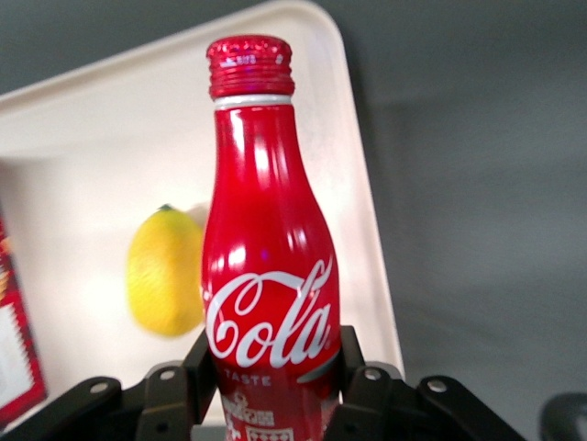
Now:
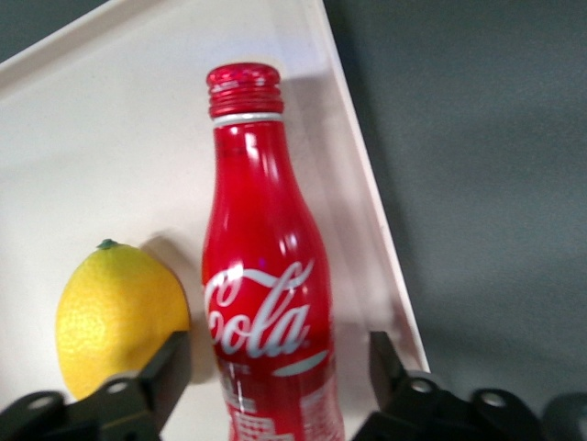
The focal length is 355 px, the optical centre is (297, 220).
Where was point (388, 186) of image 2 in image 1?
[375, 186]
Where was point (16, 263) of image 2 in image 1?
[76, 219]
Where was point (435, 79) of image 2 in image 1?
[414, 116]
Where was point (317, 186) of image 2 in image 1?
[325, 181]
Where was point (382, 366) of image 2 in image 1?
on the gripper
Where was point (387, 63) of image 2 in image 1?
[382, 101]
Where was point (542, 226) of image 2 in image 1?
[476, 224]
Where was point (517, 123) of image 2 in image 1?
[465, 152]
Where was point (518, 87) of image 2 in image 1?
[468, 128]
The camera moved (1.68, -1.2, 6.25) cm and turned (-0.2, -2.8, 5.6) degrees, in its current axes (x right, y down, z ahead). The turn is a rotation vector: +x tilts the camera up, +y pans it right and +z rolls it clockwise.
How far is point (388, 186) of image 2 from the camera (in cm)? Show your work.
In image 1: (375, 186)
Lens distortion: small
Corrected for the turn = (375, 186) rotated by (0.2, 2.8, -5.6) degrees = (390, 176)
Shift in y = 176 − 186 = -10 px
Pixels from centre = 176 − 220 = -44 px
Depth = (focal length × move down − pixels from centre × move ahead) ÷ shift = (355 × (-1.2) − (-44) × 6.25) ÷ (-10) = (-426 − (-275)) ÷ (-10) = -151 ÷ (-10) = 15.1 cm
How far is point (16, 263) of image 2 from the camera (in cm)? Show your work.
In image 1: (76, 219)
Lens distortion: small
Corrected for the turn = (76, 219) rotated by (0.2, 2.8, -5.6) degrees = (100, 238)
Shift in x = 100 − 16 = 84 px
Pixels from centre = 100 − 297 = -197 px
Depth = (focal length × move right − pixels from centre × move ahead) ÷ shift = (355 × 1.68 − (-197) × 6.25) ÷ 84 = (596.4 − (-1231.25)) ÷ 84 = 1827.65 ÷ 84 = 21.8 cm
